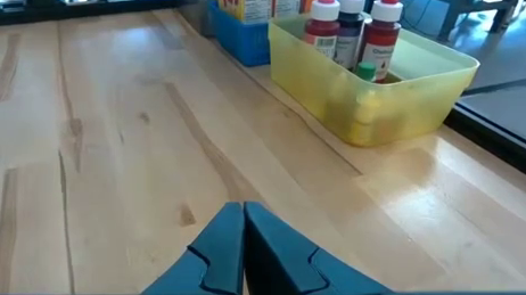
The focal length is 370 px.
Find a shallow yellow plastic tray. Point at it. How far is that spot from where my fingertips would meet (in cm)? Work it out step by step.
Where the fingertips would meet: pixel (250, 224), depth ≈ 10.9 cm
Shallow yellow plastic tray: pixel (377, 114), depth ≈ 31.0 cm
Ahead = object depth - fingertip depth = 31.0 - 10.9 = 20.1 cm
Right of the fingertips ≈ 12.6 cm
Down from the fingertips ≈ -5.7 cm
Straight-line distance = √(ahead² + right² + down²) = √(20.1² + 12.6² + (-5.7)²) = 24.4 cm
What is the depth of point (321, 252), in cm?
7.5
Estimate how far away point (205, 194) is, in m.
0.286
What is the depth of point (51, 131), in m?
0.355
